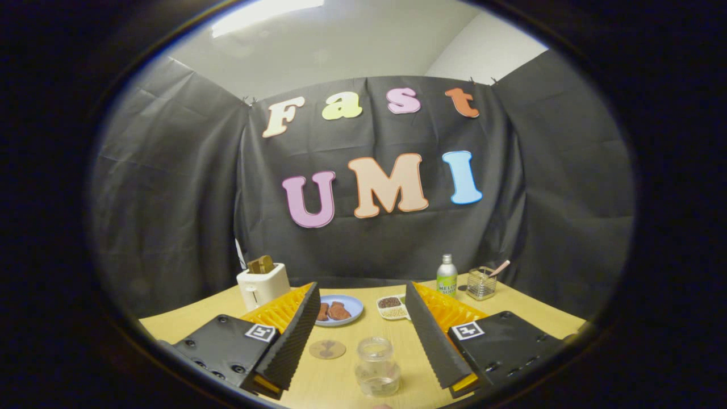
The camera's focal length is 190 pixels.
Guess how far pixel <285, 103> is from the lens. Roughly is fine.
Around 0.94 metres.

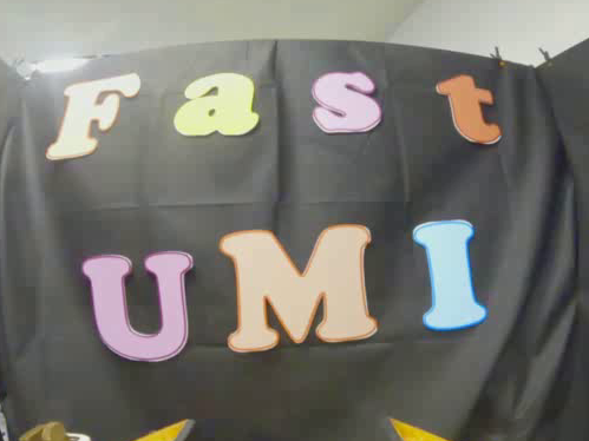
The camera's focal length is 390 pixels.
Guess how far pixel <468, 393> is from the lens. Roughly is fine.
Around 0.74 metres.

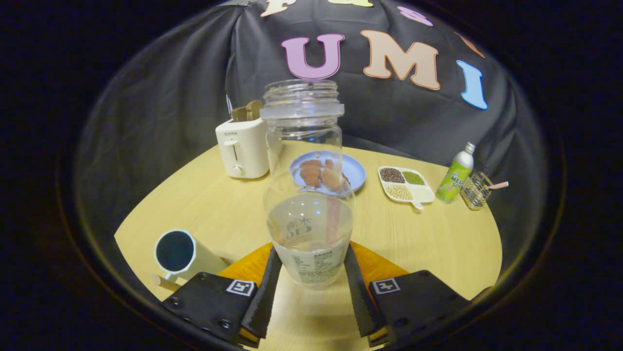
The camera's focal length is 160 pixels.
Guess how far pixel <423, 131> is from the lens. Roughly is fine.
Around 0.54 metres.

